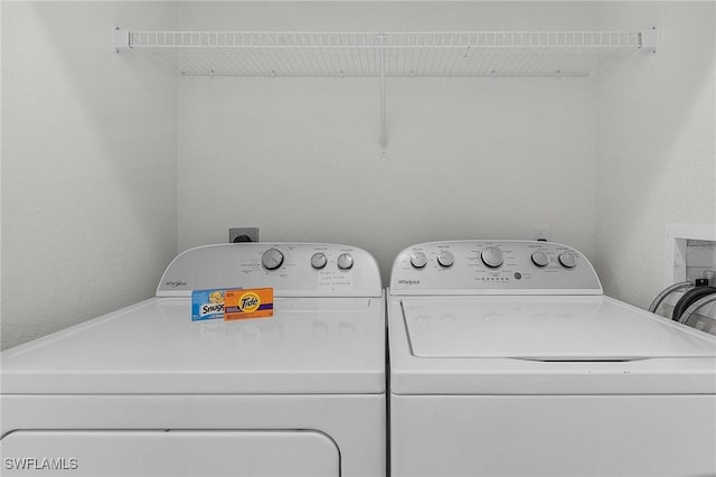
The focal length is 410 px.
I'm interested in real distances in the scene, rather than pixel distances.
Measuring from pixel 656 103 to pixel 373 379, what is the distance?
1251mm

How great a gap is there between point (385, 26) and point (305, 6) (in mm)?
331

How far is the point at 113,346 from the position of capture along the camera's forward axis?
0.82m

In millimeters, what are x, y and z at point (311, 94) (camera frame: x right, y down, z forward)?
(-187, -579, 1669)

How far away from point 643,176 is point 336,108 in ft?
3.65

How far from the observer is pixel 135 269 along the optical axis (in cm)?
141

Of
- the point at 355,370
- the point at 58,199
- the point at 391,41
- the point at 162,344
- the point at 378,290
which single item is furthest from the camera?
the point at 391,41

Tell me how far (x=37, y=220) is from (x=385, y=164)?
114 cm

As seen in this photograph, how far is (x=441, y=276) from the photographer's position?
135 centimetres

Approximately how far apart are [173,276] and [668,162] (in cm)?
157

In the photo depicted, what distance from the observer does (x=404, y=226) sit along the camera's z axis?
1.68m

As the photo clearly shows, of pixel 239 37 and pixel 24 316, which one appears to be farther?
pixel 239 37

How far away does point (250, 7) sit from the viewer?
5.49 ft

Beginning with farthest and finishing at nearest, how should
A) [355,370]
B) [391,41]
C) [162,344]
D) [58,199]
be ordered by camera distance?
[391,41]
[58,199]
[162,344]
[355,370]

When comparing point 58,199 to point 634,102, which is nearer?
point 58,199

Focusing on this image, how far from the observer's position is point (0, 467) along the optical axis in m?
0.67

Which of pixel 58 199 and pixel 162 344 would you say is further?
pixel 58 199

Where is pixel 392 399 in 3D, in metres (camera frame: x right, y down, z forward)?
(0.06, 0.26, 0.68)

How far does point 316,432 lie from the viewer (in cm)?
68

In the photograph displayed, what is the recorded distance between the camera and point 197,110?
169cm

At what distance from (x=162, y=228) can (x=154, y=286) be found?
218mm

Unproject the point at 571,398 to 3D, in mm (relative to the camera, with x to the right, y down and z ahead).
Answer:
(344, 257, 668)

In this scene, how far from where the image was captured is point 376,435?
0.67 metres
